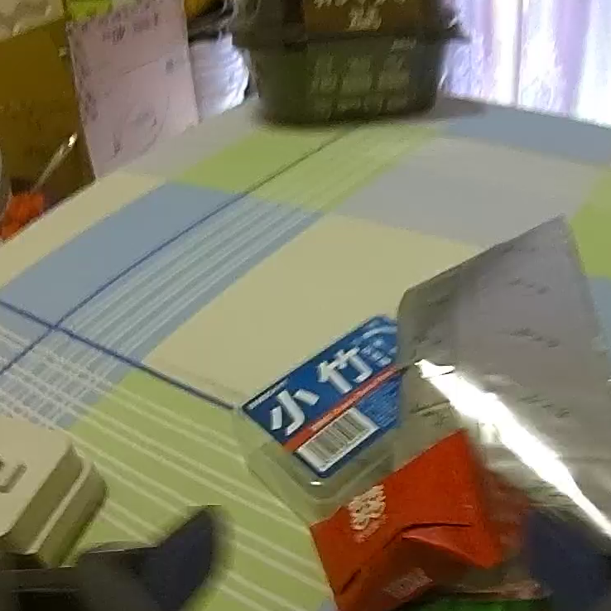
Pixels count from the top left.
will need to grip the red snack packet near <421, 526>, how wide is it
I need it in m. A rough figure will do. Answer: 0.04m
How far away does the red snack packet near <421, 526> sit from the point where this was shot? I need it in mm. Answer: 173mm
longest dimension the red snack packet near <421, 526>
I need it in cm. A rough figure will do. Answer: 6cm
